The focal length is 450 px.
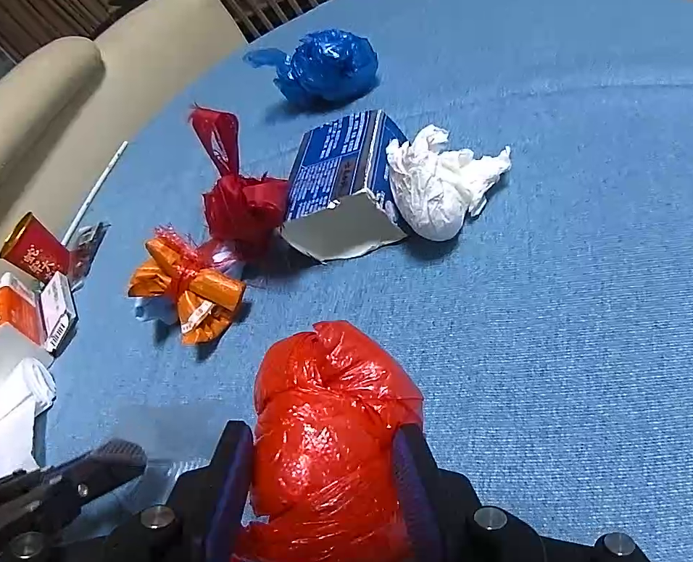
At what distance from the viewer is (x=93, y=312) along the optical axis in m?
0.38

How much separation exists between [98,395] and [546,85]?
1.333 ft

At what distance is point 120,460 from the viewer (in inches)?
7.13

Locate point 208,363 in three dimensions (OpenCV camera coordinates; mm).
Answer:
(-85, 50, 261)

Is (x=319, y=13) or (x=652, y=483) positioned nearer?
(x=652, y=483)

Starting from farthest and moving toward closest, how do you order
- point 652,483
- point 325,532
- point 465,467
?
point 465,467
point 652,483
point 325,532

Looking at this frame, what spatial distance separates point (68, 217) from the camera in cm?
60.2

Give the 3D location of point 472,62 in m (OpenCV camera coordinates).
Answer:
(0.107, -0.184, 0.332)

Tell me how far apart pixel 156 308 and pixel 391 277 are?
0.500 ft

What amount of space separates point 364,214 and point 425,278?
4.6 cm

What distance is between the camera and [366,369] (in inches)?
4.95

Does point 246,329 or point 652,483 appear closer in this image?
point 652,483

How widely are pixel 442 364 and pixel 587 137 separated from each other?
165mm

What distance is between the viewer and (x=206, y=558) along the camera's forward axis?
0.215 feet

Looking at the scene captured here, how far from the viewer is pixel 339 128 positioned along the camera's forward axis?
0.28 m

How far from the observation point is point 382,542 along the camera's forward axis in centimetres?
10.4

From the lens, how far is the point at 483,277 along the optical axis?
21.0 centimetres

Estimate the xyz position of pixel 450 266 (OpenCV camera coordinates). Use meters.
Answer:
(0.053, -0.008, 0.222)

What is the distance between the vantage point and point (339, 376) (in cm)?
12.4

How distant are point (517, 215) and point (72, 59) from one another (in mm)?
728

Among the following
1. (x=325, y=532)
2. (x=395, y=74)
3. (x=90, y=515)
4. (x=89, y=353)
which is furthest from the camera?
(x=395, y=74)

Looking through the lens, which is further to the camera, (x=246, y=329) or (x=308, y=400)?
(x=246, y=329)

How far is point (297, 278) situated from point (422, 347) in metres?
0.10
